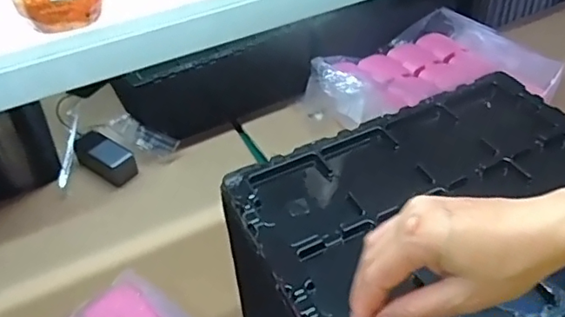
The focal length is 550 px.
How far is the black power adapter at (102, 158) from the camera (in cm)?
105.3
